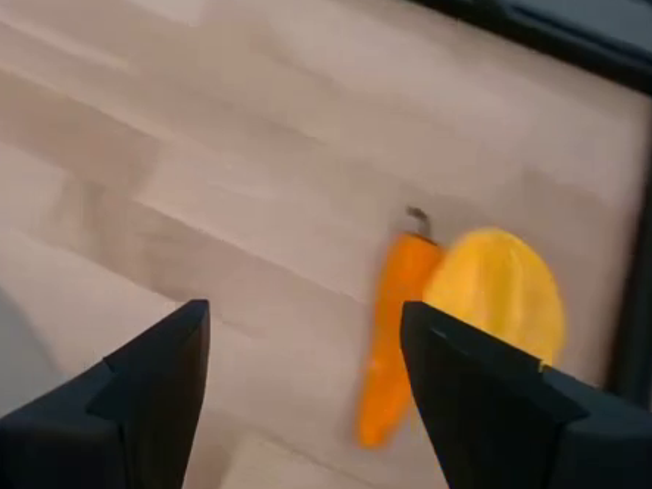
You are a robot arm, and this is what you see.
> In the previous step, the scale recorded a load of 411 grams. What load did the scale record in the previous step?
The scale recorded a load of 411 grams.
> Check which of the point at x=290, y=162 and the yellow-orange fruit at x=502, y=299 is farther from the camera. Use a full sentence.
Looking at the point at x=290, y=162 and the yellow-orange fruit at x=502, y=299, the one further back is the point at x=290, y=162.
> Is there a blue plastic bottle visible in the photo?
No, there is no blue plastic bottle visible in the photo.
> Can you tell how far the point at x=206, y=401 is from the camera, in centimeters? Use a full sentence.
The distance from the camera to the point at x=206, y=401 is 26.8 centimetres.
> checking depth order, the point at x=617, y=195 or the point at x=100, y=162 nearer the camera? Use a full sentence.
The nearer to the camera, of the point at x=617, y=195 and the point at x=100, y=162, is the point at x=100, y=162.
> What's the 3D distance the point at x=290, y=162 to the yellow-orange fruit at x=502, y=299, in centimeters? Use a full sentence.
In the real scene, the point at x=290, y=162 and the yellow-orange fruit at x=502, y=299 are separated by 15.6 centimetres, point to point.
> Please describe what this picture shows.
The picture shows a slender orange pepper-like item with a stem beside a rounded yellow item on a pale surface, with two dark gripper fingers in the foreground and a black-edged object at the right.
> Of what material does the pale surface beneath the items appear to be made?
Light-coloured wood
